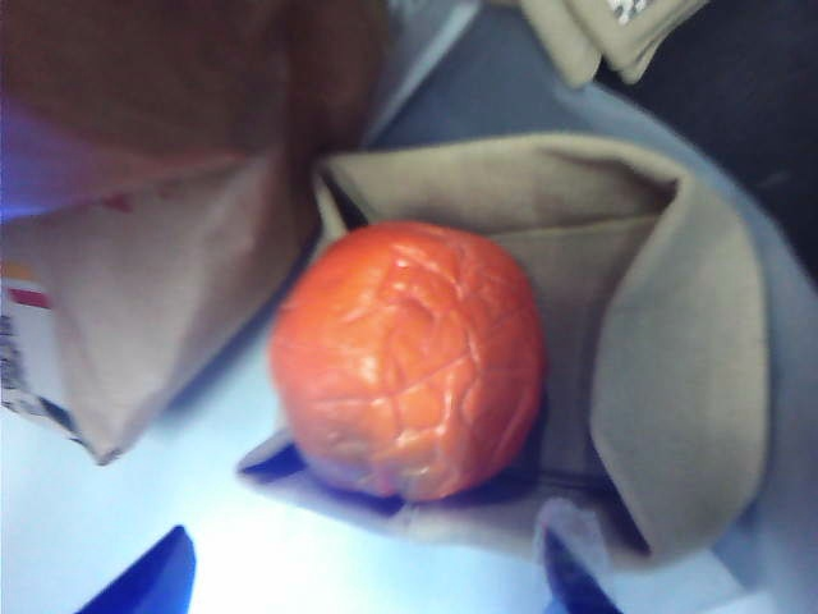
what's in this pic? A wrinkled, shiny orange-red round object sits in an open beige fabric container, with a brown paper bag beside it.
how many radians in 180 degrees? 180 degrees is pi radians, about 3.1416.
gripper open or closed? Open
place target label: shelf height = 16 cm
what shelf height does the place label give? The label gives a shelf height of 16 cm.
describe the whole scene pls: A beige fabric container with folded-over edges holds a round, glossy orange-red object with a creased surface. A brown paper package with a printed label is on the left, and another beige item with a printed code is at the top right. The tips of the gripper show at the bottom edge, and the surface there is brightly lit.
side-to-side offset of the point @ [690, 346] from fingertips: Right: 7.8 cm
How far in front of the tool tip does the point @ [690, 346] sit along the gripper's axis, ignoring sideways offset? 6.2 cm
